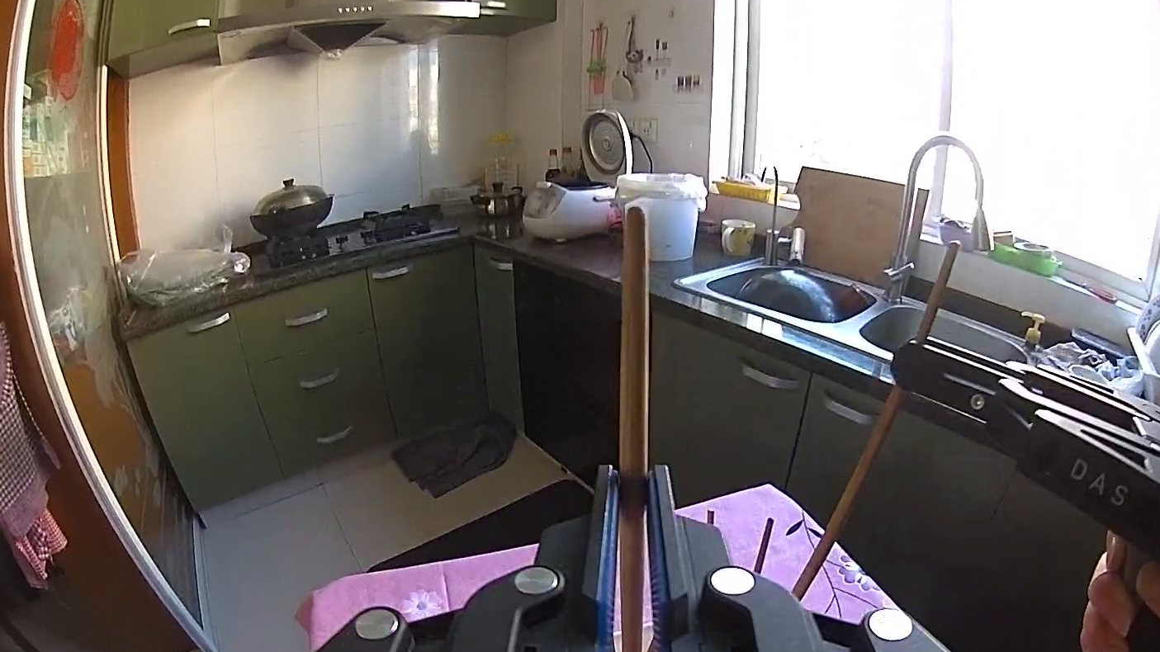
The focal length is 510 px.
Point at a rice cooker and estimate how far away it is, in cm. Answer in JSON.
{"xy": [558, 214], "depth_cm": 144.7}
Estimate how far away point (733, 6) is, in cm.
136.6
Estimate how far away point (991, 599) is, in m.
0.644
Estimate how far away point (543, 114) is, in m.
1.949
